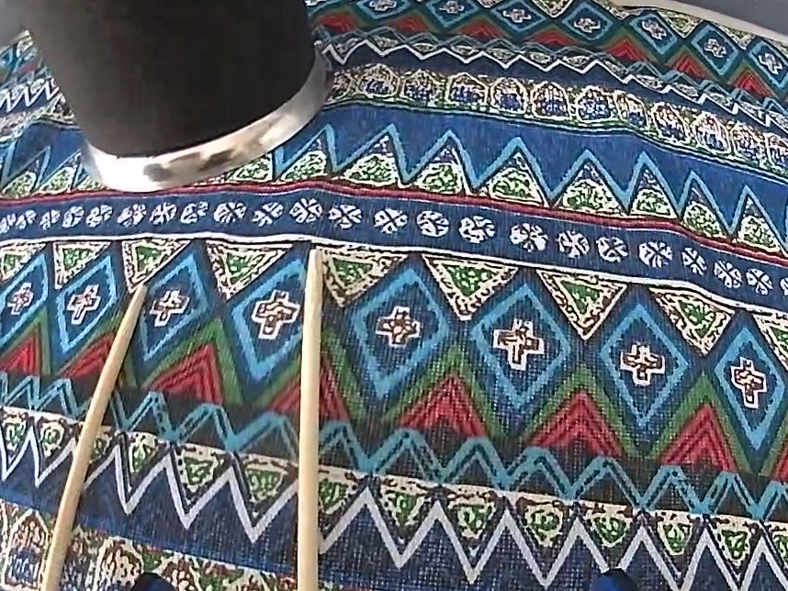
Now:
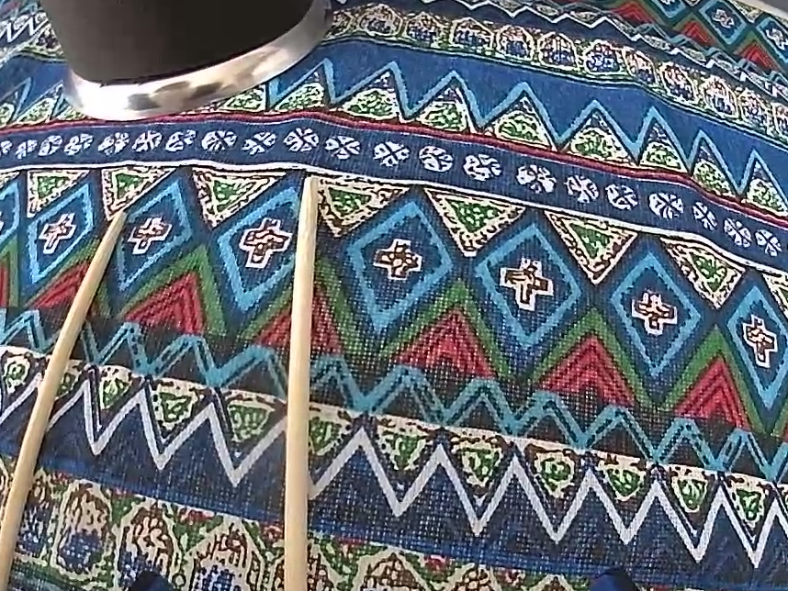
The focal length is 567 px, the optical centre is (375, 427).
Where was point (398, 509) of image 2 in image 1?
[399, 561]
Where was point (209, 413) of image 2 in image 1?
[229, 476]
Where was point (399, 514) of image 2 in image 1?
[400, 565]
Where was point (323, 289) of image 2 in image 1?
[329, 358]
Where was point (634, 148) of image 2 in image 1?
[624, 197]
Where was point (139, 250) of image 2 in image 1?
[160, 321]
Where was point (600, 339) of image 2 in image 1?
[589, 393]
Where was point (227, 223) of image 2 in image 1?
[240, 295]
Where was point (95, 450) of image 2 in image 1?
[126, 509]
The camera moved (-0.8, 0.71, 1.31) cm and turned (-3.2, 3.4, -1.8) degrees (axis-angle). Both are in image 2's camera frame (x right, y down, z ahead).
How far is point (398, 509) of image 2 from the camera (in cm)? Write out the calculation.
Match in image 1: (399, 561)
Lens distortion: small
Without the rotation = (399, 561) rotated by (3.2, -3.4, 1.8) degrees = (362, 528)
Shift in x = 362 - 398 = -36 px
Pixels from centre = 362 - 375 = -13 px
Depth = (focal length * move right - pixels from centre * move ahead) / shift = (567 * (-0.8) - (-13) * 1.31) / (-36) = (-453.6 - (-17.03)) / (-36) = -436.57 / (-36) = 12.1 cm
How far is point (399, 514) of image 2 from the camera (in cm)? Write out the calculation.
Match in image 1: (400, 565)
Lens distortion: small
Without the rotation = (400, 565) rotated by (3.2, -3.4, 1.8) degrees = (362, 532)
Shift in x = 362 - 399 = -37 px
Pixels from centre = 362 - 375 = -13 px
Depth = (focal length * move right - pixels from centre * move ahead) / shift = (567 * (-0.8) - (-13) * 1.31) / (-37) = (-453.6 - (-17.03)) / (-37) = -436.57 / (-37) = 11.8 cm
